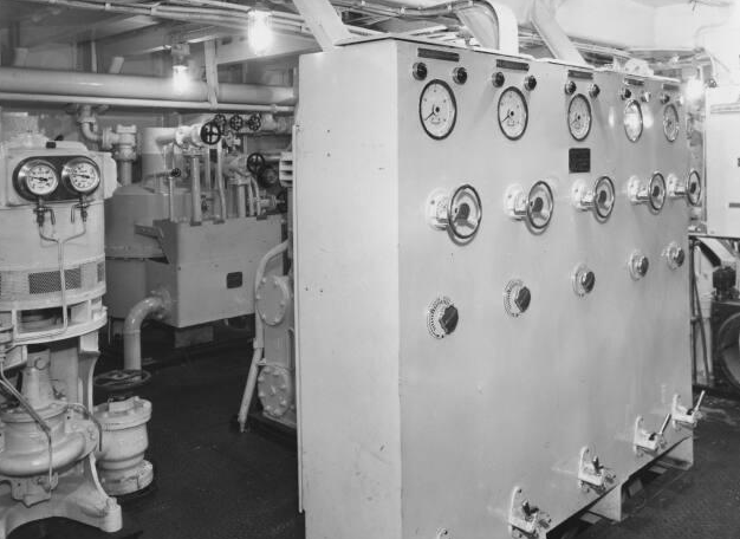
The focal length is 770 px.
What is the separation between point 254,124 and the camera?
5706 mm

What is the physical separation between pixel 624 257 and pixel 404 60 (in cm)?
149

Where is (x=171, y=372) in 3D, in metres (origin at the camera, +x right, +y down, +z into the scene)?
(-1.37, 0.72, 5.42)

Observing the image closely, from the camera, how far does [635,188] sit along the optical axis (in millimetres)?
3125

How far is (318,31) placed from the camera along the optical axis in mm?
2292

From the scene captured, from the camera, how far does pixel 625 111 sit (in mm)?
3099

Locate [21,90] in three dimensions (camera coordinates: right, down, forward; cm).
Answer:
(-191, -98, 437)

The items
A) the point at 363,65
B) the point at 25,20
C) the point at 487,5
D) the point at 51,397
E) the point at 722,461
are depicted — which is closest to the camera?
the point at 363,65

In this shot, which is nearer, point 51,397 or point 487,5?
point 487,5

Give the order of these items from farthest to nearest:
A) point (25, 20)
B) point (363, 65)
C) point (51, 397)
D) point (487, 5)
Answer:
point (25, 20), point (51, 397), point (487, 5), point (363, 65)

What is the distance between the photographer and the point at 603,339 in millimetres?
3009

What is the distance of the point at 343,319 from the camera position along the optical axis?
2.28m

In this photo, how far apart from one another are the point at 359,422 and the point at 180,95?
3.54m

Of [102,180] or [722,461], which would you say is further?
[722,461]

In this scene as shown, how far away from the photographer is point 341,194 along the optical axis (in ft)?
7.35

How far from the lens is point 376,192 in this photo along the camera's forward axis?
2.15 metres

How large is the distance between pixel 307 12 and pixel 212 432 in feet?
8.68

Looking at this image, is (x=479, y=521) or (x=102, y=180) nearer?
(x=479, y=521)

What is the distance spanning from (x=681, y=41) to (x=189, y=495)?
3863 millimetres

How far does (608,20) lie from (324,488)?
3237mm

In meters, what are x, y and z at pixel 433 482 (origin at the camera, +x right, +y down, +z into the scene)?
(0.19, 0.63, 2.28)

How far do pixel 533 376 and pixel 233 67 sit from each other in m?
5.40

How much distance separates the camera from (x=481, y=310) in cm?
242
